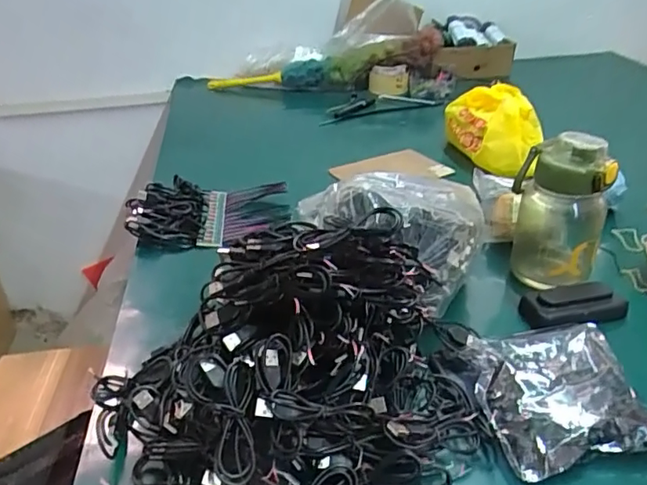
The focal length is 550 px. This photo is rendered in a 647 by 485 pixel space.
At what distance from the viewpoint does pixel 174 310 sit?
1247mm

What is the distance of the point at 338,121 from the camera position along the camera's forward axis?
110.9 cm

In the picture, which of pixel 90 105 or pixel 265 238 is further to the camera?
pixel 90 105

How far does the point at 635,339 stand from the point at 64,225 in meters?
1.382

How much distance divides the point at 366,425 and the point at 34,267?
1440 mm

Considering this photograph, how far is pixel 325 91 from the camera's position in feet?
4.059

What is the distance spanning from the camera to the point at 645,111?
119.3cm

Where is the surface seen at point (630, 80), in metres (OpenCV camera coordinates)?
(0.644, -0.340, 1.146)

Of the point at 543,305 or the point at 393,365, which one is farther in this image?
the point at 543,305

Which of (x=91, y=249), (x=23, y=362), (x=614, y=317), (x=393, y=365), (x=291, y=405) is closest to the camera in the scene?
(x=291, y=405)

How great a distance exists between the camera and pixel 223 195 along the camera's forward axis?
2.654 feet

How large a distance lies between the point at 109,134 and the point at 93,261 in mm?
402

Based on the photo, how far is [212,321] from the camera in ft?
1.440

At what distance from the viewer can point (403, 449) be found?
0.387m

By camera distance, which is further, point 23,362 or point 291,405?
point 23,362

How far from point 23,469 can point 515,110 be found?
797 millimetres

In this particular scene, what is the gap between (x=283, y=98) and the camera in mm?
1269

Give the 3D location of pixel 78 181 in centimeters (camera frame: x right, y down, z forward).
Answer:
(-62.4, -15.5, 139.2)

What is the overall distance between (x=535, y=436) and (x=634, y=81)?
999mm

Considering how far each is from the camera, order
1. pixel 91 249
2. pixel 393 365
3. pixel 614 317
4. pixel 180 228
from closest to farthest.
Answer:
pixel 393 365 → pixel 614 317 → pixel 180 228 → pixel 91 249

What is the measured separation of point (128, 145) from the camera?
51.10 inches

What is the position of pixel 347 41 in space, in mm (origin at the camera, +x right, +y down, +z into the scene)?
(51, -429, 1161)

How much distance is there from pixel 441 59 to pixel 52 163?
977 mm
